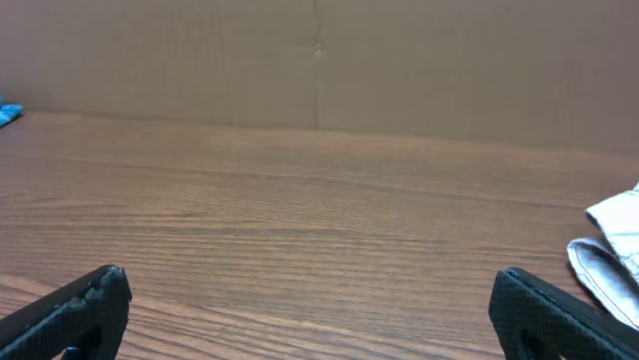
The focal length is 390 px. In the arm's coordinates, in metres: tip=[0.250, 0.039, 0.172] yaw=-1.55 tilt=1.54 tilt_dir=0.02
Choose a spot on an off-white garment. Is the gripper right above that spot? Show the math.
Off-white garment: pixel (634, 267)
Going straight down, the gripper lands: below the image
Gap right in the image ≈ 0.247 m
Gap up in the image ≈ 0.154 m
Image right, in the arm's axes = (cos(yaw), sin(yaw)) = (cos(-1.55), sin(-1.55)) = (0.021, -1.000)
Image up, in the arm's axes = (-sin(yaw), cos(yaw)) = (1.000, 0.021)
Move = gap right × image right + gap up × image up = 0.247 × (0.021, -1.000) + 0.154 × (1.000, 0.021) = (0.159, -0.244) m
Goal = tip + move = (0.250, 0.039) + (0.159, -0.244) = (0.409, -0.205) m
Distance to move = √(0.159² + (-0.244)²) = 0.291 m
Lined up (within 0.02 m)? 0.291 ≥ 0.02, so no
